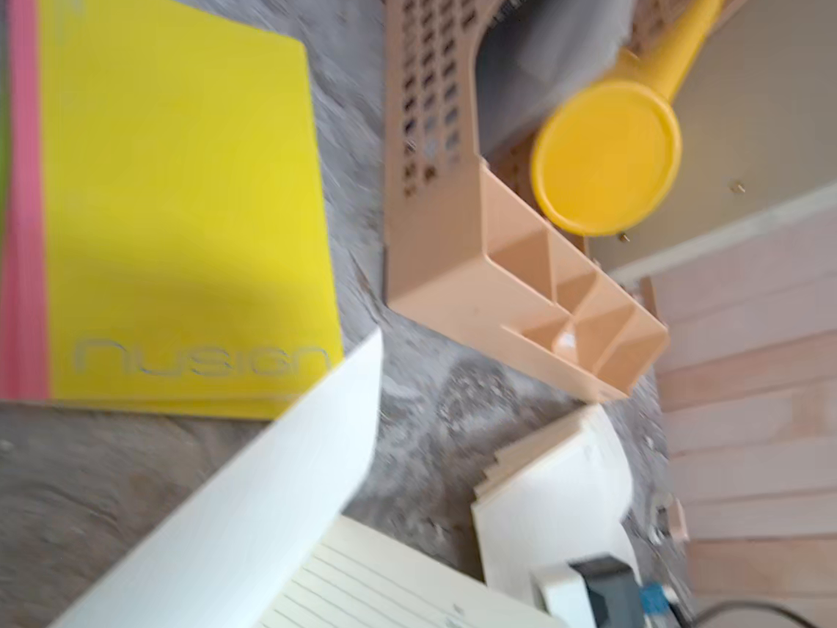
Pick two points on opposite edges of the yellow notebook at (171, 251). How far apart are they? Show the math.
Physical size ≈ 20.6 cm
Edge pixels: (167, 411), (179, 4)
Size in the image = √((179 − 167)² + (411 − 4)²) = 407 px
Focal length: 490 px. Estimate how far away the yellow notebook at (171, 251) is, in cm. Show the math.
Distance = focal length × physical size / size in the image = 490 × 20.6 / 407 = 24.8 cm
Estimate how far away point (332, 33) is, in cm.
38.6
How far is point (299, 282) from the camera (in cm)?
27.0
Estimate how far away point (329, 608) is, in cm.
24.2
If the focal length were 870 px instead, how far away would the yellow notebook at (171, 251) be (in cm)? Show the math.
Distance = focal length × physical size / size in the image = 870 × 20.6 / 407 = 44.0 cm
